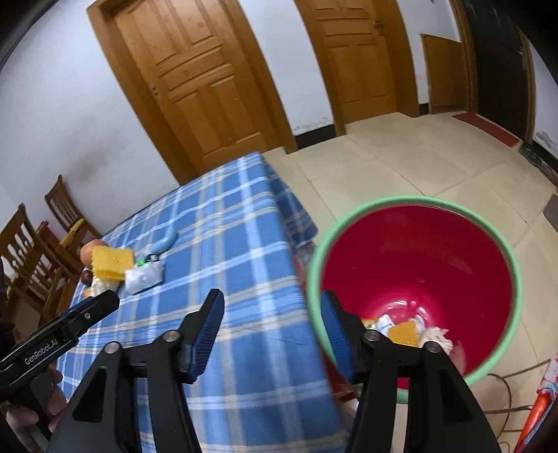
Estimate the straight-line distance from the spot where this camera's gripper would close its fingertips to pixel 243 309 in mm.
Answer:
80

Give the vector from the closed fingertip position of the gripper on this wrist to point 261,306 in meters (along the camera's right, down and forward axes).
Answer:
(-0.013, 0.026, 0.063)

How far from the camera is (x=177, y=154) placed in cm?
151.5

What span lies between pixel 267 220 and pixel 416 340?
1.029 feet

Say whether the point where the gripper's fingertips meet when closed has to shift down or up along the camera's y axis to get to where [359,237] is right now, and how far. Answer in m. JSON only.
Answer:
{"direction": "up", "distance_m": 0.038}

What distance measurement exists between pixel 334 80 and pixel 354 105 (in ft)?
1.403

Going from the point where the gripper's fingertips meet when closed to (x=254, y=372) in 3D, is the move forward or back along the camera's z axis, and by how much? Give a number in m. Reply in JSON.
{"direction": "forward", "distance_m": 0.022}

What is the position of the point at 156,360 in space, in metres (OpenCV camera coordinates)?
(-0.042, 0.043, 0.059)

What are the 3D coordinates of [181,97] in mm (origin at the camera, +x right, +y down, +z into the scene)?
(-716, -1096, 1290)

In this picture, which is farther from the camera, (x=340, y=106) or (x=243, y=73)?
(x=340, y=106)

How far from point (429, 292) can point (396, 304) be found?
0.071 m

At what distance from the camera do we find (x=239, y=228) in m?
0.276

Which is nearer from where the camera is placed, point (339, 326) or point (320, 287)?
point (339, 326)

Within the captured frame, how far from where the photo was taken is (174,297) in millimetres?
236

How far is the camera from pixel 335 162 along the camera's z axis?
4.325ft

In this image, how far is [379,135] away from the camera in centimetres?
140.3

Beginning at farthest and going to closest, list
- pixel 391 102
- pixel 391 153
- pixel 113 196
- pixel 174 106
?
pixel 391 102
pixel 113 196
pixel 174 106
pixel 391 153

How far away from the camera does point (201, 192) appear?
1.273 feet

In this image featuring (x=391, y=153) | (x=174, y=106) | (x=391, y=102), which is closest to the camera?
(x=391, y=153)

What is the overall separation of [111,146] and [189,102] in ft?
2.313

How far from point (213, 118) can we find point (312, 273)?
1.689 meters

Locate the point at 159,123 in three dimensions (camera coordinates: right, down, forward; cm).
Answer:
(-88.0, -88.5, 130.8)

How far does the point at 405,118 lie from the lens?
1.503 metres

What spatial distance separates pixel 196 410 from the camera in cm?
13.6

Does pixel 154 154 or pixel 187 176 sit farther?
pixel 187 176

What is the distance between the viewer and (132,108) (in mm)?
1050

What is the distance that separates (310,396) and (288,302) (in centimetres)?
8.5
